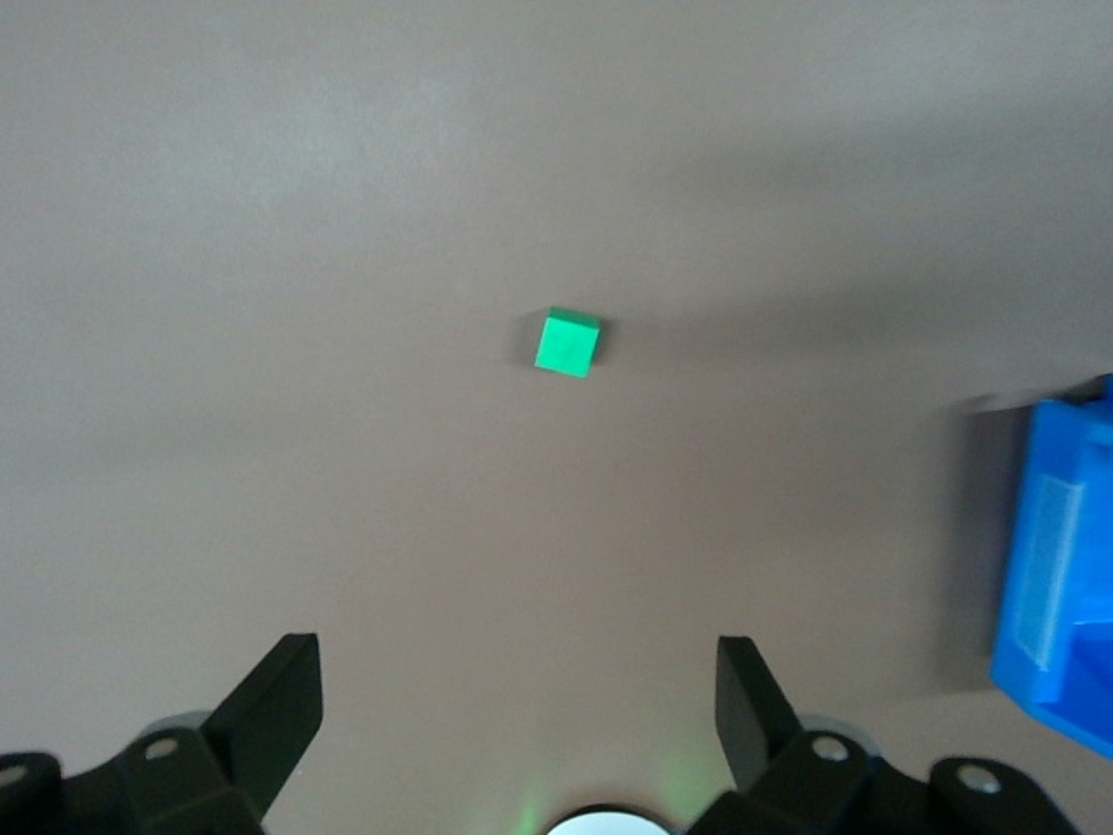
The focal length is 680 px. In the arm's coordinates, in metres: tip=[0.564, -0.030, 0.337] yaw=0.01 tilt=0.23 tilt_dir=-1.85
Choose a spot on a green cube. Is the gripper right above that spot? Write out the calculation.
Green cube: pixel (569, 334)
Where the gripper would land: (576, 378)
Offset right in the image ~ -0.004 m
Offset up in the image ~ 0.031 m
Image right, in the arm's axes = (cos(yaw), sin(yaw)) = (cos(0.01), sin(0.01)) = (1.000, 0.010)
Image up, in the arm's axes = (-sin(yaw), cos(yaw)) = (-0.010, 1.000)
Move = offset right * image right + offset up * image up = -0.004 * (1.000, 0.010) + 0.031 * (-0.010, 1.000) = (-0.004, 0.031) m
New position = tip + move = (0.564, -0.030) + (-0.004, 0.031) = (0.560, 0.001) m
Length of the move = sqrt((-0.004)**2 + 0.031**2) = 0.031 m
Lined up (within 0.02 m)? 0.031 >= 0.02, so no
